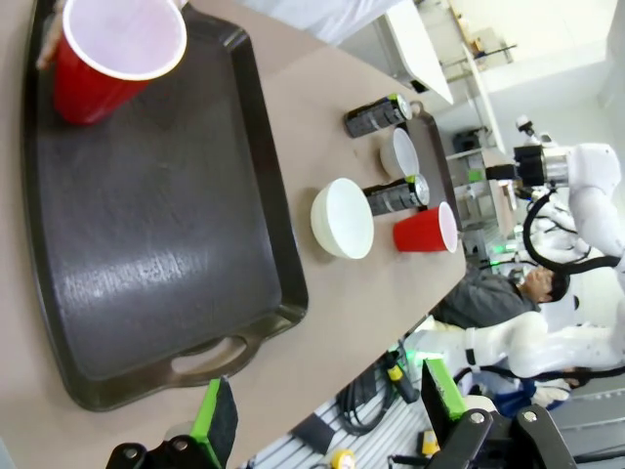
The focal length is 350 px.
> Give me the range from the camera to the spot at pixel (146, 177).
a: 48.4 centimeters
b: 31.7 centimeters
b: 31.7 centimeters
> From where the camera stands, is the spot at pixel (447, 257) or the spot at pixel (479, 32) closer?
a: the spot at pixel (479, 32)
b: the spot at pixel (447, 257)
b: the spot at pixel (447, 257)
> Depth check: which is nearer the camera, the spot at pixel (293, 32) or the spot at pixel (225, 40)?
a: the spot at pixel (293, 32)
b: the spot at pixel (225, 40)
b: the spot at pixel (225, 40)
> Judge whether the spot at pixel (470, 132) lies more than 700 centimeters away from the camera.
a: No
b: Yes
a: No
